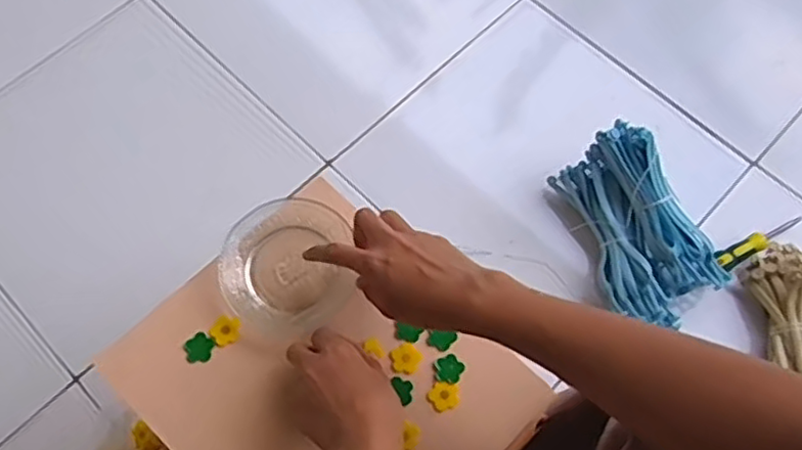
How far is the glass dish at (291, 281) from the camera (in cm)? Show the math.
Opposite edges: (285, 197), (285, 338)
True size ≈ 11.7 cm
Size in the image = 338 − 197 = 141 px
Focal length ≈ 660 px
Distance = focal length × true size / size in the image = 660 × 11.7 / 141 = 54.8 cm
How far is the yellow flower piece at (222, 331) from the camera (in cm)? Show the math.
Opposite edges: (223, 315), (223, 346)
True size ≈ 2.6 cm
Size in the image = 346 − 315 = 31 px
Distance = focal length × true size / size in the image = 660 × 2.6 / 31 = 55.4 cm
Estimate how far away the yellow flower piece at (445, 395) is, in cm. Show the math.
Opposite edges: (426, 397), (459, 397)
True size ≈ 2.6 cm
Size in the image = 459 − 426 = 33 px
Distance = focal length × true size / size in the image = 660 × 2.6 / 33 = 52.0 cm
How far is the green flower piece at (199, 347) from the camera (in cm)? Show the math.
Opposite edges: (183, 347), (215, 347)
True size ≈ 2.6 cm
Size in the image = 215 − 183 = 32 px
Distance = focal length × true size / size in the image = 660 × 2.6 / 32 = 53.6 cm
